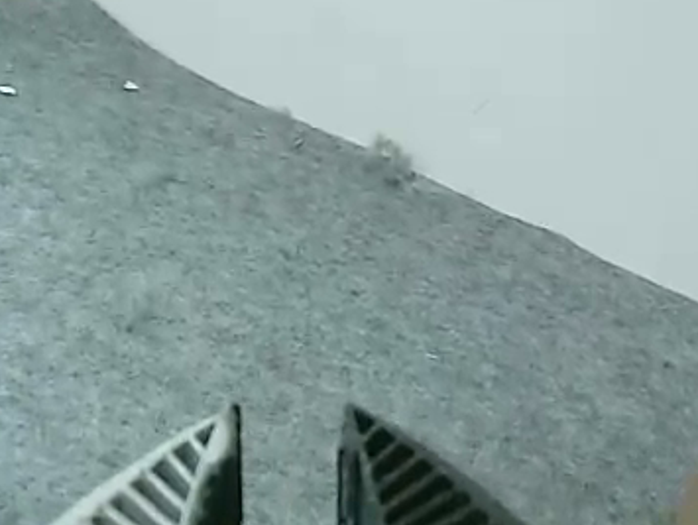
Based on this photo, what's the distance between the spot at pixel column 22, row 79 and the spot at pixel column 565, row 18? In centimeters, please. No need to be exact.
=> ~25 cm
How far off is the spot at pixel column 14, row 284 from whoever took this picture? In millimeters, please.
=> ~295 mm
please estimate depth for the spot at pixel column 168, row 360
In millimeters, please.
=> ~282 mm
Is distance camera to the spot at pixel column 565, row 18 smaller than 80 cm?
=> yes
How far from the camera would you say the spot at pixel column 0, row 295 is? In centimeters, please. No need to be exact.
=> ~29 cm
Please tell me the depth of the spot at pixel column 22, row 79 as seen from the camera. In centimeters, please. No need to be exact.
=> ~39 cm
